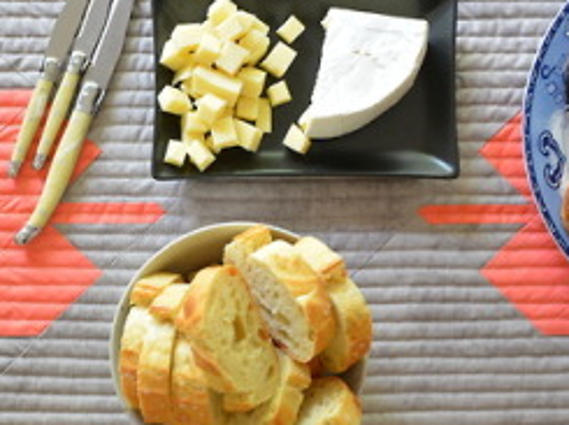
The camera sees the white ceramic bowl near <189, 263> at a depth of 774 mm.
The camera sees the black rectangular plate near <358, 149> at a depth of 854 mm.
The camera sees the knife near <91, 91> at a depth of 859 mm.
